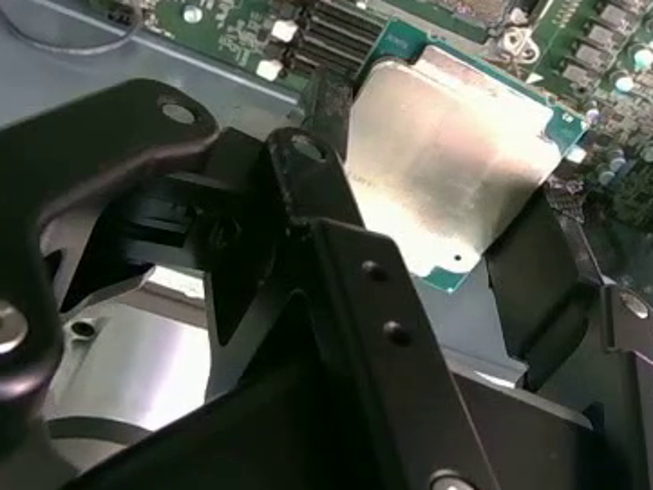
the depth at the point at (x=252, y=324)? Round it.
10 centimeters
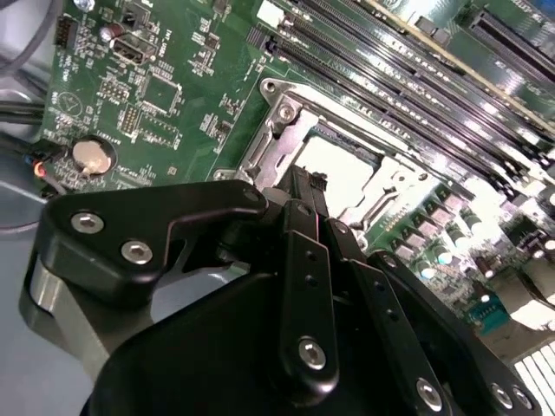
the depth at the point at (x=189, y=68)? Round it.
16 centimeters
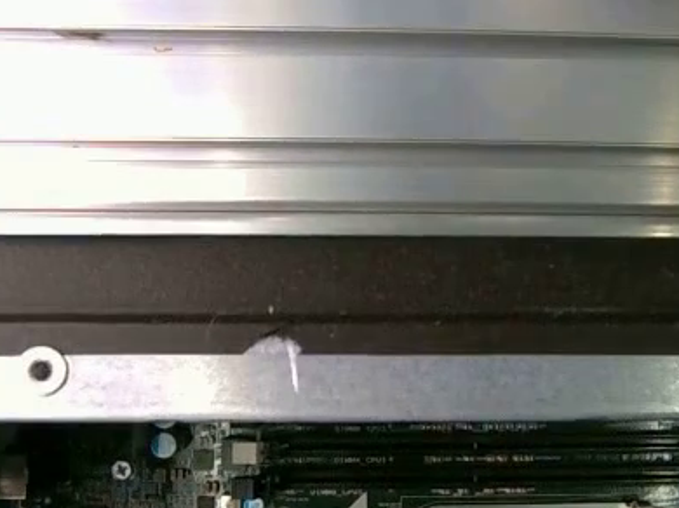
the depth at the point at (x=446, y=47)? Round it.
25 centimeters
